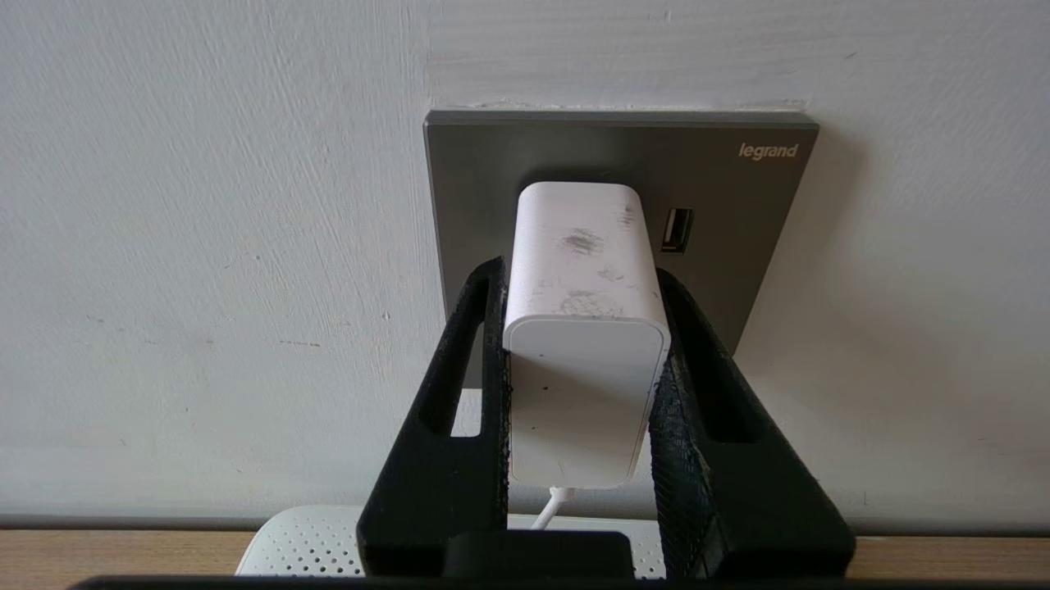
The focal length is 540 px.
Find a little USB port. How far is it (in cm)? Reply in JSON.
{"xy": [679, 215], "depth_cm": 12.7}
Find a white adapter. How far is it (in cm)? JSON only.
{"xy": [585, 329], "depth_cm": 9.4}
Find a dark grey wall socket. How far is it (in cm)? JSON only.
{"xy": [712, 165], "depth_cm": 11.9}
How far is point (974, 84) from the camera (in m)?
0.115
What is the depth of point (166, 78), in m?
0.116
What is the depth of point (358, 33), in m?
0.110
